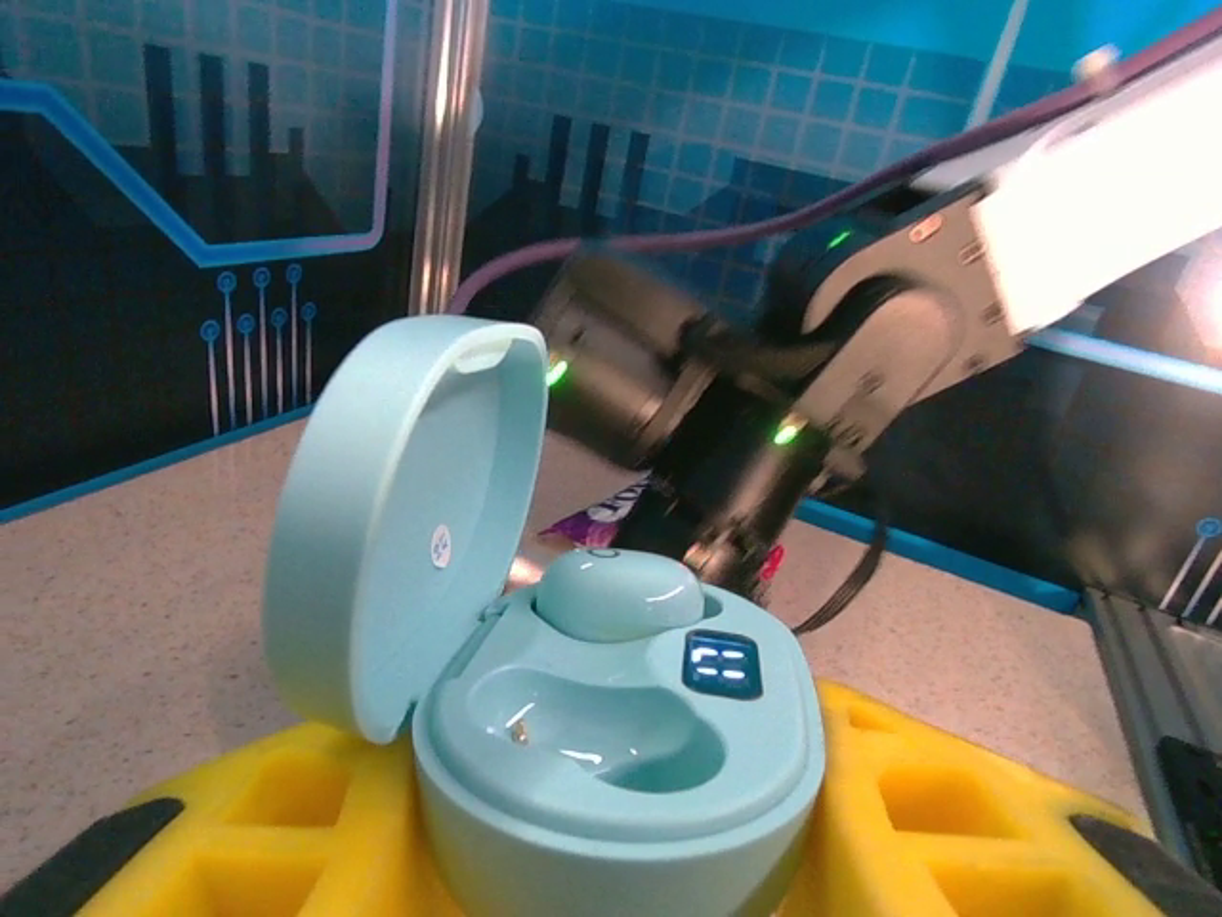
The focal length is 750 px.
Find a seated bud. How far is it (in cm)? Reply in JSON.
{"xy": [615, 591], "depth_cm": 8.1}
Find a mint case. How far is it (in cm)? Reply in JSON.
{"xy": [611, 763], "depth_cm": 6.6}
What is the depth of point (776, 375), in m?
0.248
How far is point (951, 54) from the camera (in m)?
0.603
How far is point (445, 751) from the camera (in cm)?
6.2
